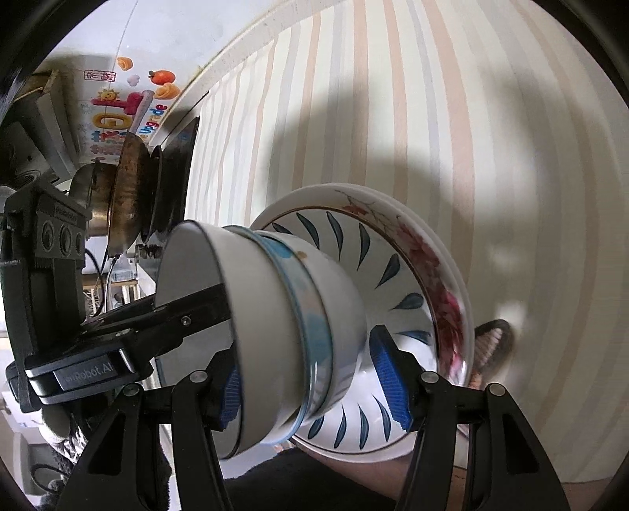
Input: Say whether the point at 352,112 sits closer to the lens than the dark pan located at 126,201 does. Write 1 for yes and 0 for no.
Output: 1
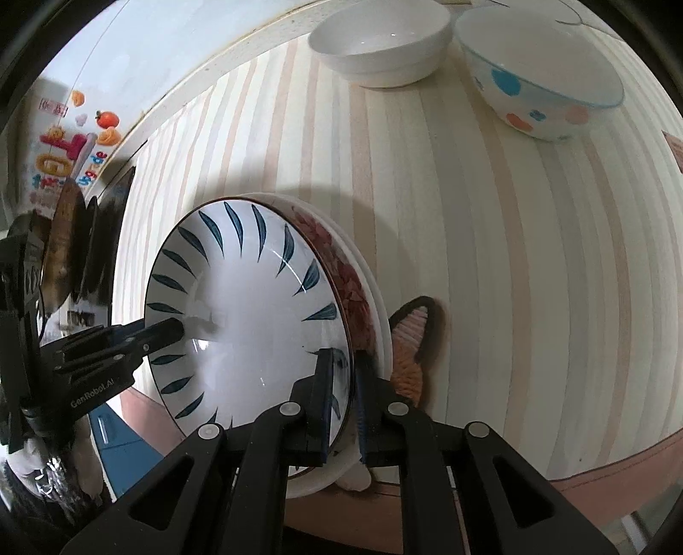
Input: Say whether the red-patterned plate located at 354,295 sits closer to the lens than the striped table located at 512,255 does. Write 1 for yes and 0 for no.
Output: 1
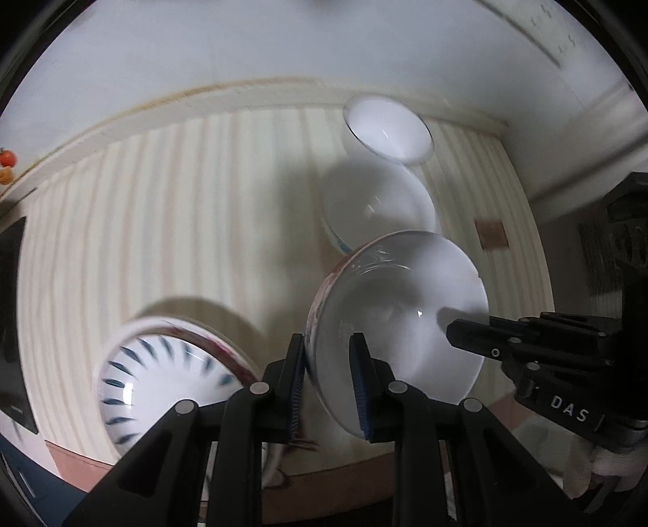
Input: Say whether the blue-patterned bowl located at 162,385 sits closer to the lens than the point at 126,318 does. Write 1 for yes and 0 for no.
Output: 1
